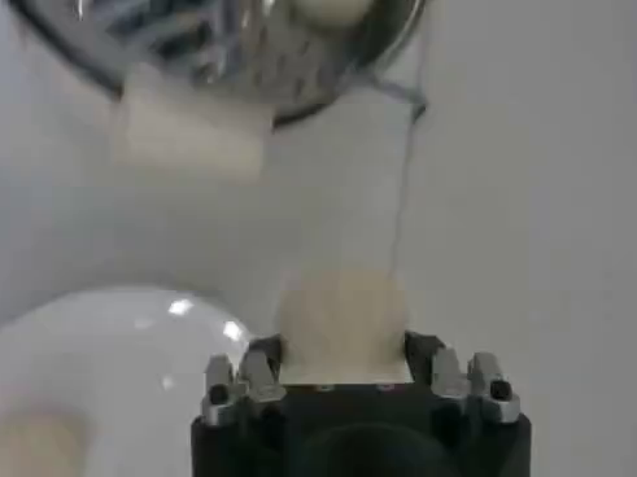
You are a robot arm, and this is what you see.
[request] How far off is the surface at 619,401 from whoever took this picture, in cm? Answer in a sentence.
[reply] The distance from the camera to the surface at 619,401 is 71.3 centimetres.
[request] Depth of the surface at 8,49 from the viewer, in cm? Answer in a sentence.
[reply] The surface at 8,49 is at a depth of 35.7 centimetres.
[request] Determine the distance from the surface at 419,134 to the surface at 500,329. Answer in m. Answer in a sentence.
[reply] A string stretched from the surface at 419,134 to the surface at 500,329 would measure 0.301 metres.
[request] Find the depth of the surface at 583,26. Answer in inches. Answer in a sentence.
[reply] Measured from the camera, the surface at 583,26 is 27.2 inches away.
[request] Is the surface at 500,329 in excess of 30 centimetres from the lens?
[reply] Yep.
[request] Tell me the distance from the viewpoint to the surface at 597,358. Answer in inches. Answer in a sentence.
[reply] From where the picture was taken, the surface at 597,358 is about 27.0 inches away.
